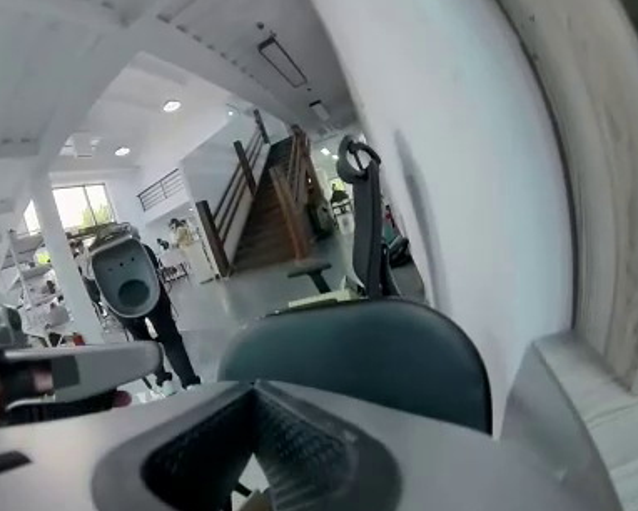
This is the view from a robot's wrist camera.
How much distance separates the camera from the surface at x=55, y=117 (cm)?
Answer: 147.6 centimeters
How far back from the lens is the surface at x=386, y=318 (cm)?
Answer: 33.1 centimeters
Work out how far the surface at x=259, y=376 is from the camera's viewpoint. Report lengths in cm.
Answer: 37.3 centimeters
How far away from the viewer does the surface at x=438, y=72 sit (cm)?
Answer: 28.5 centimeters
